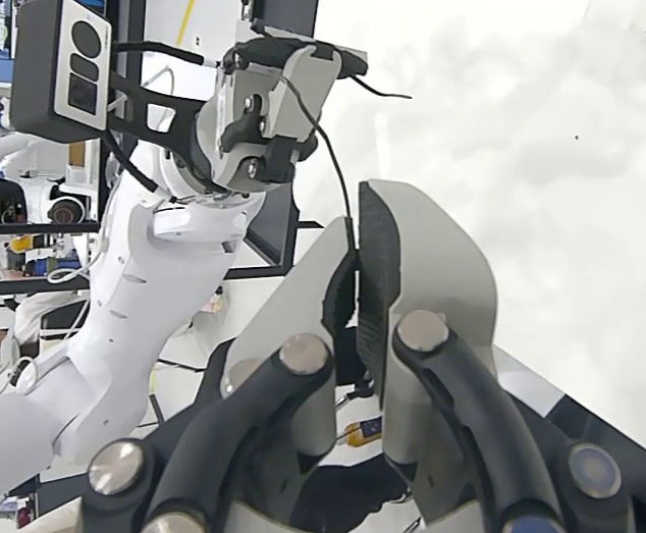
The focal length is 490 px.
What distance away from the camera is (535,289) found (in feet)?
1.08

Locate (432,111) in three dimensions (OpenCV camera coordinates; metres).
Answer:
(0.092, -0.127, 0.401)

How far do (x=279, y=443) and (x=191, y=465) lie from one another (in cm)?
1.5

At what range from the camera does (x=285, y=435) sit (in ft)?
0.27

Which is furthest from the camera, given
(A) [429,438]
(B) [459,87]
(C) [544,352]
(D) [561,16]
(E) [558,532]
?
(B) [459,87]

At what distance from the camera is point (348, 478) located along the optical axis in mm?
968

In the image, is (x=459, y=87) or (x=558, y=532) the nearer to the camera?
(x=558, y=532)

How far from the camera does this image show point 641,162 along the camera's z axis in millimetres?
254

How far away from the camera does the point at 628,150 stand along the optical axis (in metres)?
0.26

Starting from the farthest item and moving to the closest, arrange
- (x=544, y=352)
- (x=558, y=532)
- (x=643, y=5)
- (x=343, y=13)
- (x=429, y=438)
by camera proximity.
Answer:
(x=343, y=13) → (x=544, y=352) → (x=643, y=5) → (x=429, y=438) → (x=558, y=532)

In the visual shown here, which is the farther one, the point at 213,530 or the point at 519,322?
the point at 519,322

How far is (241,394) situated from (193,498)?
1.6cm

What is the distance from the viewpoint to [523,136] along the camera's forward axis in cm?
32.3

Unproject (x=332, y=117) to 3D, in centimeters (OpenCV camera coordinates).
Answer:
(0.7, -16.1, 54.1)

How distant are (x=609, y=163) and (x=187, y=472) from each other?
0.946 feet

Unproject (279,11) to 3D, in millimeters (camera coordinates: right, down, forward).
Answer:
(-115, -593, 1103)

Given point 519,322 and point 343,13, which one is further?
point 343,13

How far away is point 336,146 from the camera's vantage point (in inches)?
21.18

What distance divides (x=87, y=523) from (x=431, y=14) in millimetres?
420

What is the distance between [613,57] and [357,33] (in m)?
0.30

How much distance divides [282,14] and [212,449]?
1.19 m

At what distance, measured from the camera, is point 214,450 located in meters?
0.07

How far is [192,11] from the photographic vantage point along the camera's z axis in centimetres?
326.4
